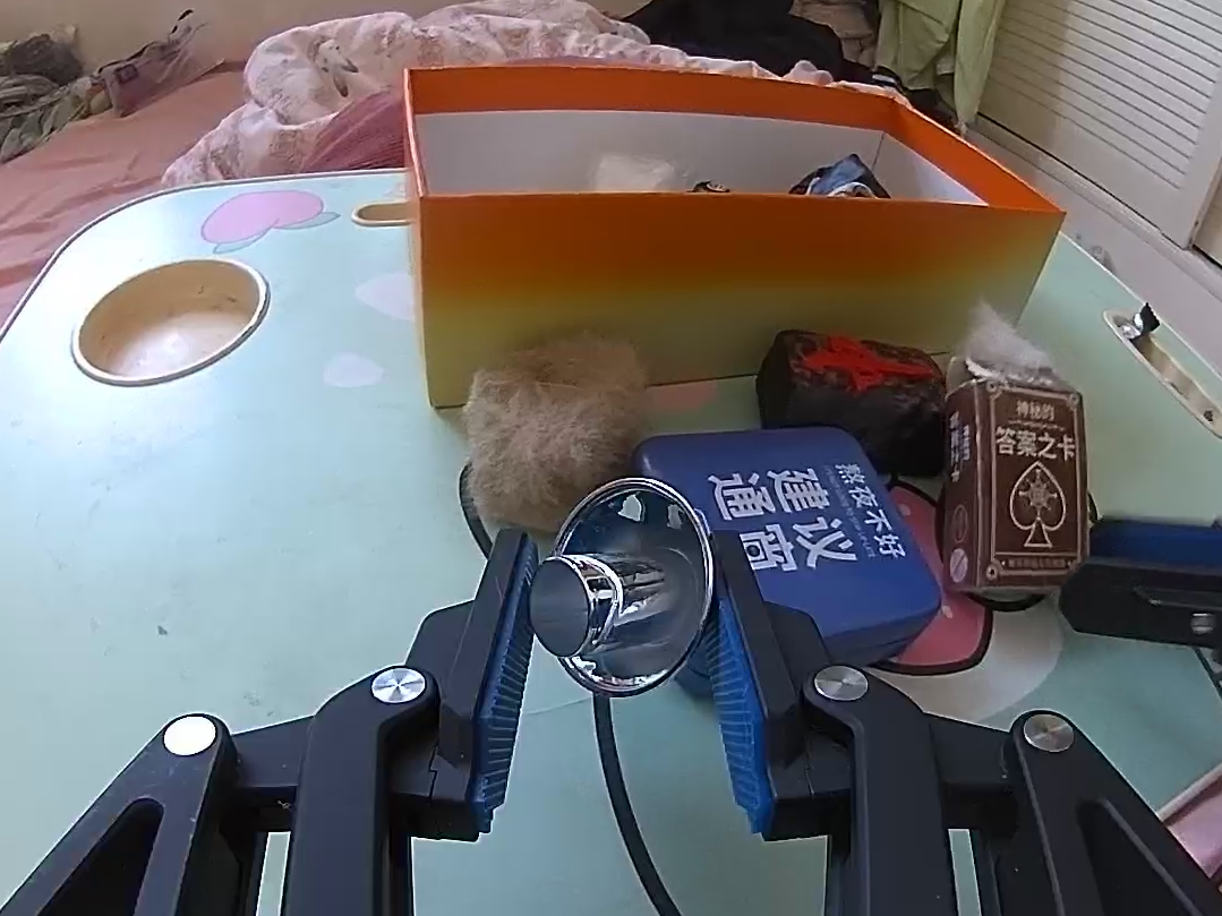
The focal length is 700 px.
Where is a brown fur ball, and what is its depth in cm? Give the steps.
Pixel: (554, 424)
Endpoints: (469, 452), (648, 429)
Size in pixels = √((648 - 469)² + (452 - 429)²) = 180 px
Actual size ≈ 4.3 cm
Depth = focal length · actual size / size in pixels = 700 · 4.3 / 180 = 16.7 cm
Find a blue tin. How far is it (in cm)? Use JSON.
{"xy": [797, 548], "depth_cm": 14.4}
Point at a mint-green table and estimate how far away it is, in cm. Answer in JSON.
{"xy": [163, 582], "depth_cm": 13.5}
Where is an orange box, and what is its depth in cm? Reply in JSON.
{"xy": [729, 276], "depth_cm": 18.9}
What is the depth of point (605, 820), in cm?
11.2
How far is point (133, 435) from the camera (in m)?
0.17
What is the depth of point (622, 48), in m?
0.72
